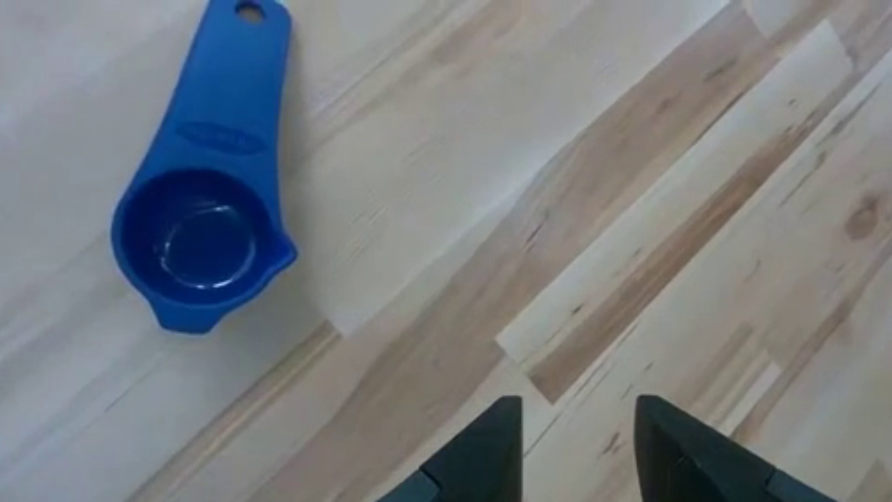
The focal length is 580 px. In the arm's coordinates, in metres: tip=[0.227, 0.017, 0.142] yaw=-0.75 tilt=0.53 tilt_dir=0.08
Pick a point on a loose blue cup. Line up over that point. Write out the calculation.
Loose blue cup: pixel (203, 196)
Spot straight below the gripper: (430, 378)
Gap right in the picture ≈ -0.089 m
Gap up in the picture ≈ 0.070 m
Picture right, in the arm's axes = (cos(yaw), sin(yaw)) = (cos(-0.75), sin(-0.75)) = (0.732, -0.682)
Picture up, in the arm's axes = (-sin(yaw), cos(yaw)) = (0.682, 0.732)
Move = gap right × picture right + gap up × picture up = -0.089 × (0.732, -0.682) + 0.070 × (0.682, 0.732) = (-0.017, 0.112) m
Target = tip + move = (0.227, 0.017) + (-0.017, 0.112) = (0.210, 0.129) m
Distance to move = √((-0.017)² + 0.112²) = 0.113 m
Lined up before moving (within 0.02 m)? 0.113 ≥ 0.02, so no
